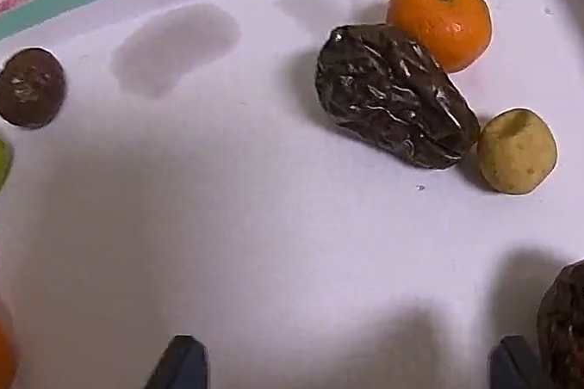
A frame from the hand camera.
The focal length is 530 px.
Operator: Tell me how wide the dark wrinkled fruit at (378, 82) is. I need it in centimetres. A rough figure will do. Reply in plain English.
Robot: It measures about 3 cm.
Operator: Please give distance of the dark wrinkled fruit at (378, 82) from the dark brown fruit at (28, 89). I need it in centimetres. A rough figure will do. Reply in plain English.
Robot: Close to 14 cm.
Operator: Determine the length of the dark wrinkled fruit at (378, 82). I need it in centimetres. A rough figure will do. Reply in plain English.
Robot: It's 5 cm long.
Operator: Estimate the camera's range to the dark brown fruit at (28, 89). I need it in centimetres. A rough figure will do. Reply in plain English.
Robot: 17 cm from the camera.
